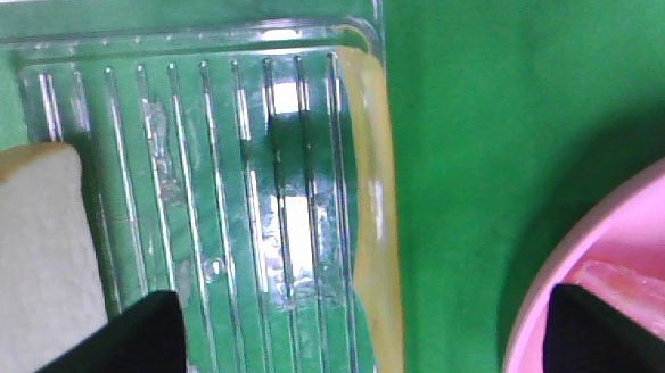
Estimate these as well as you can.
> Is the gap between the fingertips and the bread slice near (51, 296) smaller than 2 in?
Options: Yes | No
No
